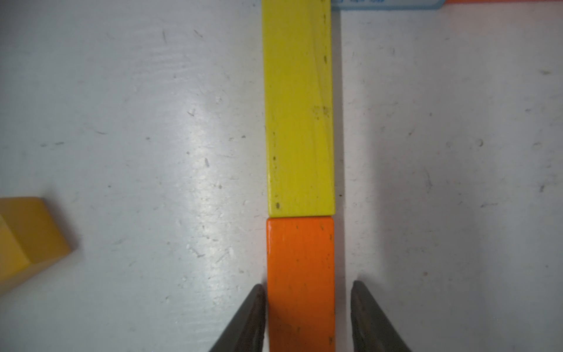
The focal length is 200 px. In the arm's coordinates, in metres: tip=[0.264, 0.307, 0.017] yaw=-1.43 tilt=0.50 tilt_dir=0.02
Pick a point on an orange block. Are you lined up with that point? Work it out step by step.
Orange block: at (299, 258)
Spot straight below the gripper: (302, 296)
Gap right in the image ≈ -0.002 m
Gap up in the image ≈ 0.021 m
Image right, in the arm's axes = (cos(yaw), sin(yaw)) = (cos(-1.43), sin(-1.43)) = (0.140, -0.990)
Image up, in the arm's axes = (-sin(yaw), cos(yaw)) = (0.990, 0.140)
Move = gap right · image right + gap up · image up = -0.002 · (0.140, -0.990) + 0.021 · (0.990, 0.140) = (0.021, 0.005) m
New position = tip + move = (0.264, 0.307) + (0.021, 0.005) = (0.285, 0.312) m
Distance to move = √(0.021² + 0.005²) = 0.022 m
Lined up (within 0.02 m)? 0.022 ≥ 0.02, so no
